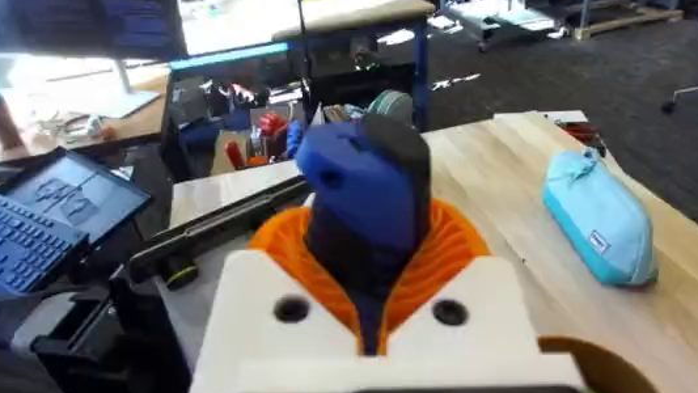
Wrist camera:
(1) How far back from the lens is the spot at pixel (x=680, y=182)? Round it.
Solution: roughly 2.1 m
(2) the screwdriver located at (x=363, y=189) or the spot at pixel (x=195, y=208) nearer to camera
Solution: the screwdriver located at (x=363, y=189)
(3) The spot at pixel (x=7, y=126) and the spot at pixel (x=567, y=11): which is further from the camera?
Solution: the spot at pixel (x=567, y=11)
